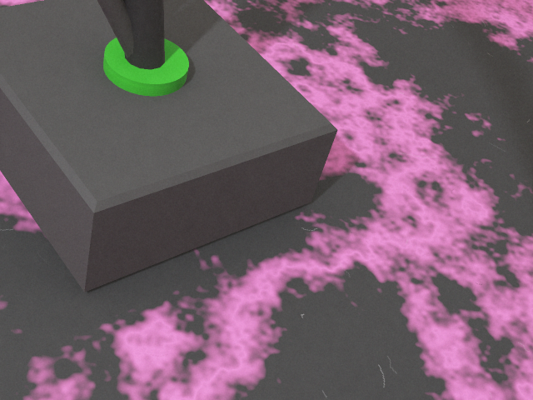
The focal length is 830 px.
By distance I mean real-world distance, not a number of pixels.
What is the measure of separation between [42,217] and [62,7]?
0.081m

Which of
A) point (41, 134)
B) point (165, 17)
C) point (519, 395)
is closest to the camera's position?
point (41, 134)

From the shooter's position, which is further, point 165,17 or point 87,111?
point 165,17

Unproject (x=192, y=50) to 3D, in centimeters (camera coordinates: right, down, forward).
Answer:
(-2.7, -5.4, 29.9)

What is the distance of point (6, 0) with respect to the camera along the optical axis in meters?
0.363

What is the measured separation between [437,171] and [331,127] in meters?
0.079

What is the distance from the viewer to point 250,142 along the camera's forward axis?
0.882 feet

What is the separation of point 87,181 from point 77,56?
0.061 meters

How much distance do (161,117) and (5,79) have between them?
5.1 centimetres

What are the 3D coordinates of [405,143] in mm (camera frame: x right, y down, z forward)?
(60, -24, 355)

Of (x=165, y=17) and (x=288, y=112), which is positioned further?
(x=165, y=17)

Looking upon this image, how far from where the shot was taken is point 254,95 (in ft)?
0.944

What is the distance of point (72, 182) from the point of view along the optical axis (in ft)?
0.790

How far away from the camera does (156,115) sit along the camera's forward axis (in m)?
0.268

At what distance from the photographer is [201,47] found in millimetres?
301

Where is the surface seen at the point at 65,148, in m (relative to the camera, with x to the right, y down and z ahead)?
(-0.060, -0.015, 0.247)

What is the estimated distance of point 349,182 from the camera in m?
0.329

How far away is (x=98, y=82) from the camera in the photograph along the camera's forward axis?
0.273 m

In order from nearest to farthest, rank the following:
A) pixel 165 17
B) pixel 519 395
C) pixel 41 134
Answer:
pixel 41 134 < pixel 519 395 < pixel 165 17

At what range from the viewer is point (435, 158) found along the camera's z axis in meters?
0.352

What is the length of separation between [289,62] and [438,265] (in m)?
0.125

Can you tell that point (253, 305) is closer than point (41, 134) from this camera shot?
No

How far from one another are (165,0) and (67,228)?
109 mm
